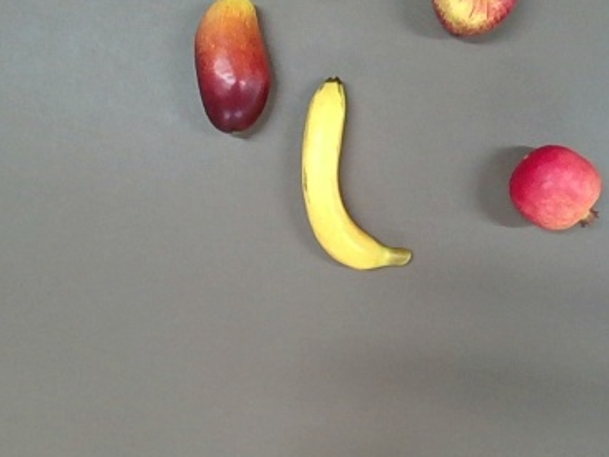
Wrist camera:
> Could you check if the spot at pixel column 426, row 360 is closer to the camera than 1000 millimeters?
Yep.
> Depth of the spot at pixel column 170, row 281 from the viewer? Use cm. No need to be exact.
67 centimeters.
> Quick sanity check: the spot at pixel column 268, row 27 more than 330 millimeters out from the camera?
Yep.
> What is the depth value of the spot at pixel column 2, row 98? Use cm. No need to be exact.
The camera is 66 centimeters from the spot at pixel column 2, row 98.
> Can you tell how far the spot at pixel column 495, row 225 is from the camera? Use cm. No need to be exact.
About 64 centimeters.
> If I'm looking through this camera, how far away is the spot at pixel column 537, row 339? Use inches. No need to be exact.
It's about 26 inches away.
